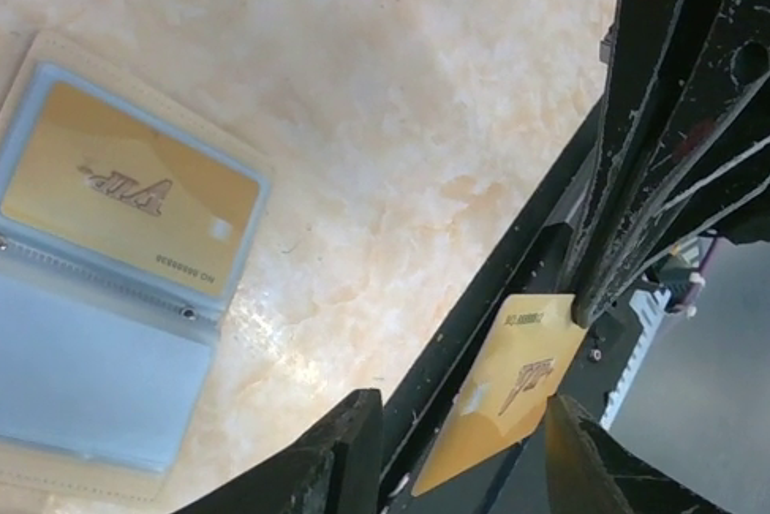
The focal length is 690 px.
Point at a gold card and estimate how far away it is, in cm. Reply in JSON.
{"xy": [114, 188], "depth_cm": 26.1}
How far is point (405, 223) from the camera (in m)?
0.369
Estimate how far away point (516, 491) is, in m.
0.418
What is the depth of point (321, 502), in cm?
8.9
